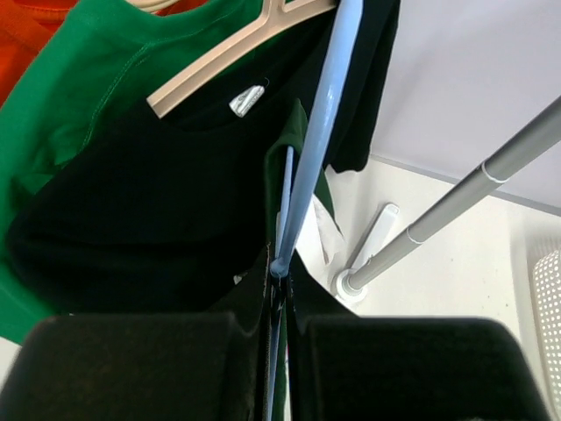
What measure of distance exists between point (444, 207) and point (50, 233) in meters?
0.29

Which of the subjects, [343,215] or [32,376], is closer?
[32,376]

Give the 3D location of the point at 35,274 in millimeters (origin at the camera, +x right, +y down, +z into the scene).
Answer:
(-137, 34, 187)

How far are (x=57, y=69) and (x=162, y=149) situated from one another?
2.58 inches

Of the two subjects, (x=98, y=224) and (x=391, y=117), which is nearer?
(x=98, y=224)

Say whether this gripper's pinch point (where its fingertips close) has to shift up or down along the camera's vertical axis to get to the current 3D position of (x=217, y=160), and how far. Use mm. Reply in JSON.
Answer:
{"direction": "up", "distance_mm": 57}

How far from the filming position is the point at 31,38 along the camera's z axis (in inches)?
10.41

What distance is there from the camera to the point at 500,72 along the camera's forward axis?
1.639ft

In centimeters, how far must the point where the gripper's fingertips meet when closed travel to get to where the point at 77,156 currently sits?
12.0

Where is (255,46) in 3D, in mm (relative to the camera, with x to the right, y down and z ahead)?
(-20, -118, 241)

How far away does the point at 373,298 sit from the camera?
0.59 meters

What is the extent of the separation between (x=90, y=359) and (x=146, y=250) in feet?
0.74

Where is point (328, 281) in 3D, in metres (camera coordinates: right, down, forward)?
(0.076, 0.117, 0.583)

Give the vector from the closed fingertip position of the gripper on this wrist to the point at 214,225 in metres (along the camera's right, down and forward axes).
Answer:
(-0.054, -0.007, 0.129)

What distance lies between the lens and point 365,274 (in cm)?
47.9

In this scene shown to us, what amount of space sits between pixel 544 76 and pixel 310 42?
0.41 metres

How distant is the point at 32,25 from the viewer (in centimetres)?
26.2

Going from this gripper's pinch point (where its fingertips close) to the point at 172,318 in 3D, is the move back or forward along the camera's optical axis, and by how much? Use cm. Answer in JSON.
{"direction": "back", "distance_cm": 11.5}

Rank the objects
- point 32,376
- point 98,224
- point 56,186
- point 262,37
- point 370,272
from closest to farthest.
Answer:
1. point 32,376
2. point 56,186
3. point 98,224
4. point 262,37
5. point 370,272

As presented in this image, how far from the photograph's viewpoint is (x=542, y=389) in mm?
564

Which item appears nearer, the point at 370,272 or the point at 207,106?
the point at 207,106

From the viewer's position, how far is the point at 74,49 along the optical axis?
0.18 m

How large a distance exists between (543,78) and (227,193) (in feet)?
1.67

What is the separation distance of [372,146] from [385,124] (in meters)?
0.07

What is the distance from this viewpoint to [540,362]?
1.914ft

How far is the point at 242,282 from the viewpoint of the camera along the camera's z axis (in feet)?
0.33

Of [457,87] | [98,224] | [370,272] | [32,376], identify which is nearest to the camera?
[32,376]
